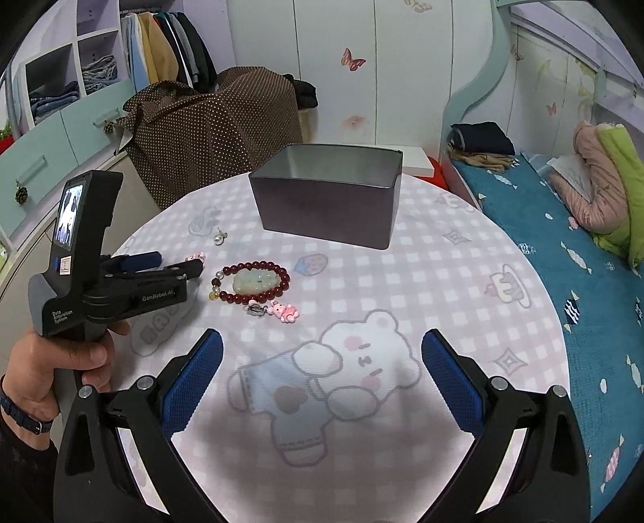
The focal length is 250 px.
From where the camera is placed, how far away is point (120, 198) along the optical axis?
646 millimetres

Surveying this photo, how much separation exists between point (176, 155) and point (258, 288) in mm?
721

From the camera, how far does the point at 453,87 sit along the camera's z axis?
0.921 meters

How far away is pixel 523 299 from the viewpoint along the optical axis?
17.3cm

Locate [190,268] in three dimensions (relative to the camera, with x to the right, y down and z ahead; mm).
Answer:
(-127, 6, 216)

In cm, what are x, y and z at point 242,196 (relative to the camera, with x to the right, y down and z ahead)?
(-11.5, -9.4, 33.9)

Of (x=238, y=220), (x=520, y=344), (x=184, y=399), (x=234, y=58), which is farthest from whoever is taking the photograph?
(x=234, y=58)

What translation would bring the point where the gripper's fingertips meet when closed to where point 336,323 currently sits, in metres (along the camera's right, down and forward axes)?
(0.010, 0.010, 0.057)

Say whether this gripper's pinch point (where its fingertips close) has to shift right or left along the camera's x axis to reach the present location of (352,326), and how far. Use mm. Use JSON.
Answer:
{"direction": "right", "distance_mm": 22}

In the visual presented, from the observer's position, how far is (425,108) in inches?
41.45

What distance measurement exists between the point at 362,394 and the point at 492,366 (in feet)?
0.329

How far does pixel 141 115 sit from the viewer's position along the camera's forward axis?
23.03 inches

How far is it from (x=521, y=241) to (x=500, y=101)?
0.921 metres

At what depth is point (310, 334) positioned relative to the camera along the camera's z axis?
0.182 meters

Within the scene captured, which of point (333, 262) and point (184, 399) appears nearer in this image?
point (184, 399)

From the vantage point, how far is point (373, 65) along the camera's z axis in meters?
0.938

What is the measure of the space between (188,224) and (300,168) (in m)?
0.181

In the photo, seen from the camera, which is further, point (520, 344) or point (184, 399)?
point (520, 344)

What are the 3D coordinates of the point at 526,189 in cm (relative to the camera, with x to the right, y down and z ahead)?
(93.1, -33.1, 80.7)

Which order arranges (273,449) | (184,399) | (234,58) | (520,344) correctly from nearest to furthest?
(184,399) → (273,449) → (520,344) → (234,58)

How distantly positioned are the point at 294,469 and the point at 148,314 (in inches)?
7.86

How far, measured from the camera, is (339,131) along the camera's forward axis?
4.096 ft

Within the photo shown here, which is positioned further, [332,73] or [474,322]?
[332,73]

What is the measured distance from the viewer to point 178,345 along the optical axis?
180 mm

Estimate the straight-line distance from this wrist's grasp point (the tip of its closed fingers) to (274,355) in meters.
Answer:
0.064

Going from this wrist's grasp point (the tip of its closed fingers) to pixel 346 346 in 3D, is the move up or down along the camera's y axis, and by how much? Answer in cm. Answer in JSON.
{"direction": "down", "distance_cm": 2.5}

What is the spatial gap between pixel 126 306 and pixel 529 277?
1.138 ft
